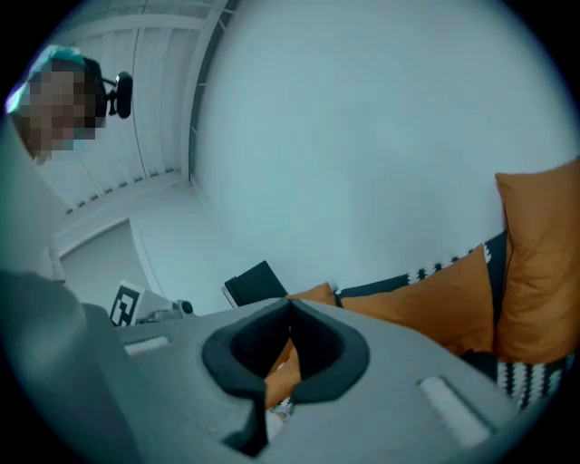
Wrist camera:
Camera-to-surface at <310, 195> range? -> Around 65.3 centimeters.
Camera-to-surface at <207, 281> range? -> Around 151.5 centimeters.
Camera-to-surface at <173, 193> range? -> Around 165.7 centimeters.
Camera-to-surface at <336, 135> range? -> Around 45.6 centimeters.
